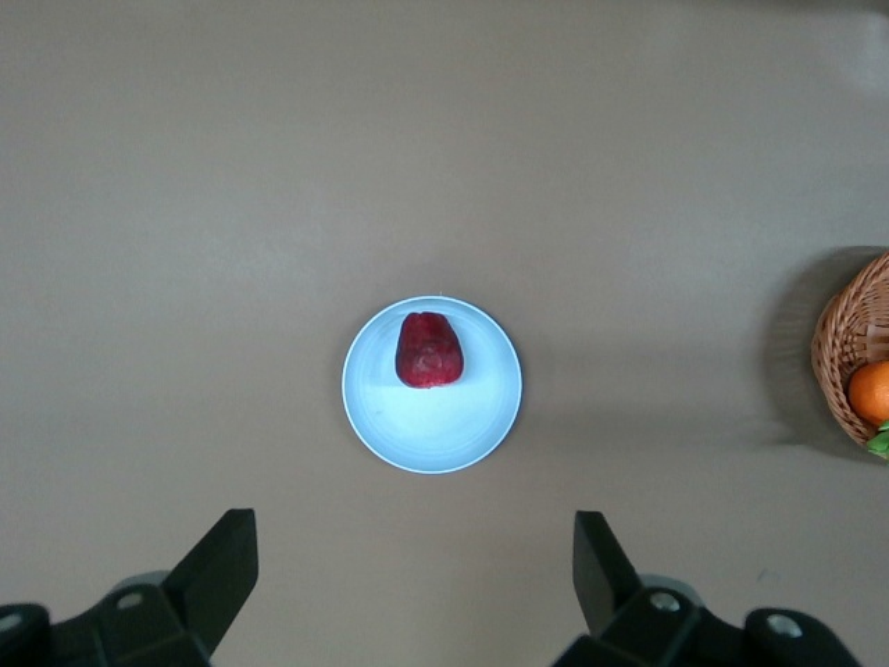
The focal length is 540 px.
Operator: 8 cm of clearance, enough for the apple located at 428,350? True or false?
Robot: true
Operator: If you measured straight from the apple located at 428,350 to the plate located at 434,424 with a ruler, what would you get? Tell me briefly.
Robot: Somewhere around 12.5 cm.
